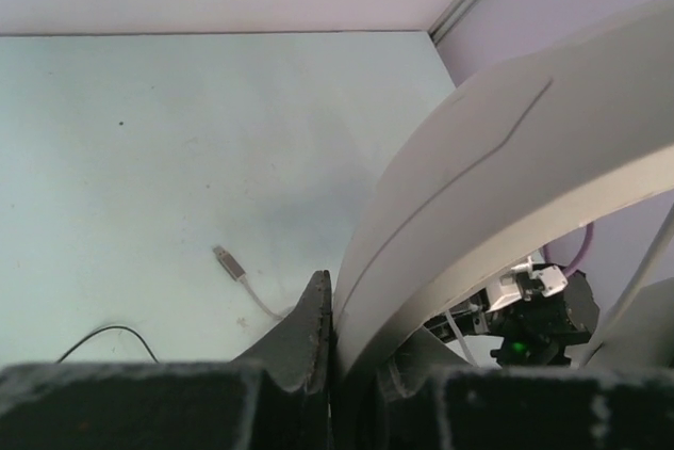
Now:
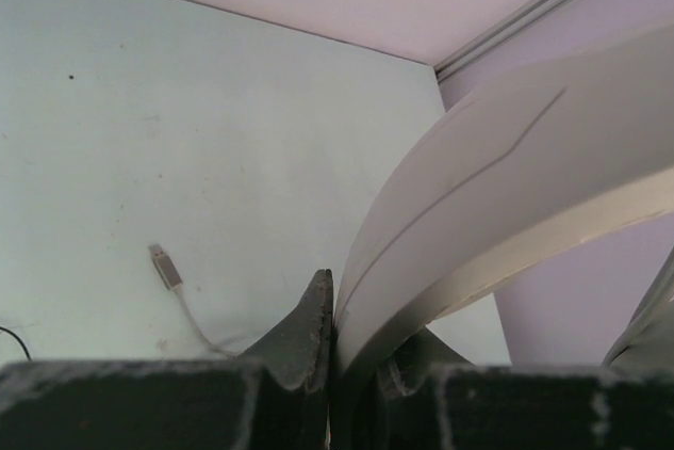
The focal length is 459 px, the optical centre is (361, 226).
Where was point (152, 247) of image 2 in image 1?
[216, 249]
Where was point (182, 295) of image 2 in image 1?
[247, 282]
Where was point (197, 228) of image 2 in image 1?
[247, 223]
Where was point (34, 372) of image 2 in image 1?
on the gripper
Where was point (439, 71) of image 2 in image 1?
[433, 34]
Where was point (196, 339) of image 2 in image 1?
[264, 313]
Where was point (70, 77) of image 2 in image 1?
[120, 123]
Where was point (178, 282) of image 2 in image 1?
[241, 273]
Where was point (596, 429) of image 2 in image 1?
on the gripper
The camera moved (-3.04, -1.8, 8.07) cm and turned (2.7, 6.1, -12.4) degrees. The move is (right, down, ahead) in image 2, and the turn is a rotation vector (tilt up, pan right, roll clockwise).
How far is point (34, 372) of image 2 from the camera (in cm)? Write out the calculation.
In image 1: it moves with the camera, so can't triangulate
Depth by eye ≈ 3.4 cm
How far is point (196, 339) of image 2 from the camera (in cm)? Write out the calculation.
In image 1: (264, 313)
Lens distortion: small
Without the rotation = (264, 313) rotated by (-2.7, -6.1, 12.4) degrees = (191, 309)
Disparity in y = 309 − 339 = -30 px
Pixels from centre = 309 − 226 = 83 px
Depth = (focal length × move down − pixels from centre × move ahead) ÷ disparity = (459 × (-1.8) − 83 × 8.07) ÷ (-30) = (-826.2 − 669.81) ÷ (-30) = -1496.01 ÷ (-30) = 49.9 cm
